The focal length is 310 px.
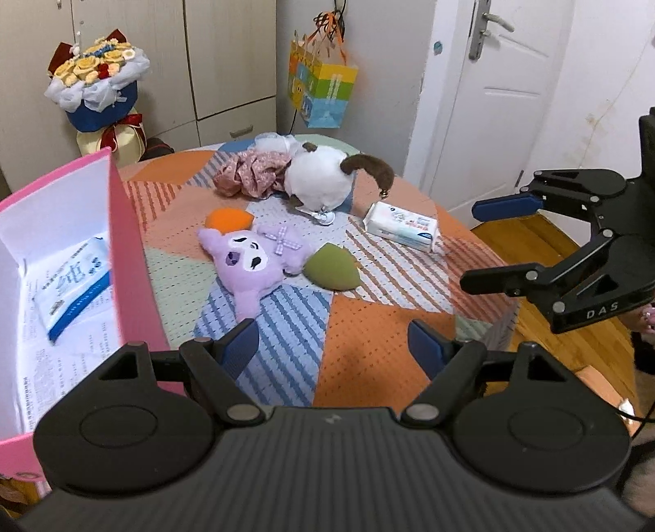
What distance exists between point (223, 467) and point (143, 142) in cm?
85.3

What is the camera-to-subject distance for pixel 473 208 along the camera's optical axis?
217 millimetres

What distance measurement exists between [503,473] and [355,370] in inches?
8.31

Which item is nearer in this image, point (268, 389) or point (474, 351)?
point (474, 351)

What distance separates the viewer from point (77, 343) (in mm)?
210

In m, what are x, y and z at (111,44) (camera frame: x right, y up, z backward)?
(-0.507, 0.479, -0.440)

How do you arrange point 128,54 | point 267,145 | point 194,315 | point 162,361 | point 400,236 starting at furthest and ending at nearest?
point 128,54 → point 267,145 → point 400,236 → point 194,315 → point 162,361

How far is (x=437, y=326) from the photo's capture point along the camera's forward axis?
0.270 meters

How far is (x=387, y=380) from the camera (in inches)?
9.17

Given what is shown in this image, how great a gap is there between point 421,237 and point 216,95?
0.929m

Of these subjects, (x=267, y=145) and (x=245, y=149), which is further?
(x=245, y=149)

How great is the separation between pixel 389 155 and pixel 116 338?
0.757m

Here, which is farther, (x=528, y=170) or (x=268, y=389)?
(x=528, y=170)

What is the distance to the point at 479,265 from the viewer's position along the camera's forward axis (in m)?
0.331

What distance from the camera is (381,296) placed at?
0.292 m

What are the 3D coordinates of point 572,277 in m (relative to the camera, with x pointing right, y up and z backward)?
(0.130, -0.014, -0.126)

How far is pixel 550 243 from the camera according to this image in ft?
4.351

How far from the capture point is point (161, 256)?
303 millimetres

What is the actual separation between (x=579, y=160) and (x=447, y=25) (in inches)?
42.31

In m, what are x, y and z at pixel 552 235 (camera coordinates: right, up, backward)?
(1.178, 0.084, -1.307)

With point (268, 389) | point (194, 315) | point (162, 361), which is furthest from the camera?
point (194, 315)

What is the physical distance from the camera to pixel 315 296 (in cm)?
28.8

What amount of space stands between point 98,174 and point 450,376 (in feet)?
1.208
